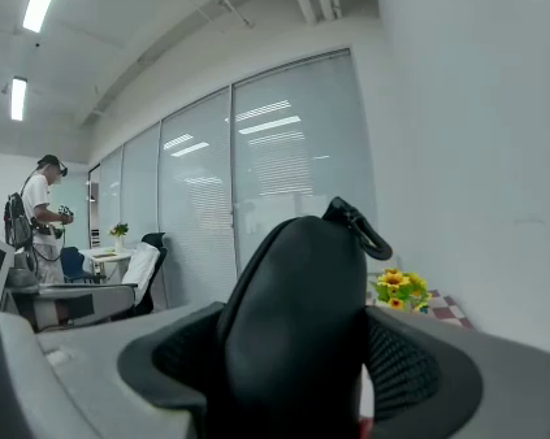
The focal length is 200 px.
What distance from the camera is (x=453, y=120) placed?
45.8cm

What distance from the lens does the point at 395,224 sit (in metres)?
1.050

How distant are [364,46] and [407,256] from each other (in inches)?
59.80

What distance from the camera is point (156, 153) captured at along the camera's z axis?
2082 mm

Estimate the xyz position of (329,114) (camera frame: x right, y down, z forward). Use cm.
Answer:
(37.0, -73.2, 122.9)

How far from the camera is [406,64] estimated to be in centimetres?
76.3

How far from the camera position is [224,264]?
5.433ft

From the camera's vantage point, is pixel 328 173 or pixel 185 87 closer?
pixel 328 173

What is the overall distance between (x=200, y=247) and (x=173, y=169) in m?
0.878

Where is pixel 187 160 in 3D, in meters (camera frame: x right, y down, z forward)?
(-0.868, -0.575, 1.835)

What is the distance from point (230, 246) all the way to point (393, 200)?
1.259 m

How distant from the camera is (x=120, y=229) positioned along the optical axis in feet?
6.768

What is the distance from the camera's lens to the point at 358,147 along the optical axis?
1154mm

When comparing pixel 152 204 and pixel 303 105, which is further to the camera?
pixel 152 204

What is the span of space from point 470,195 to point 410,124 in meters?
0.789

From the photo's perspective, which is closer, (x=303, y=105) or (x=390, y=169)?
(x=390, y=169)

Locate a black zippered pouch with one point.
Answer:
(293, 359)

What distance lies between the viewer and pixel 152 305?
5.204 ft
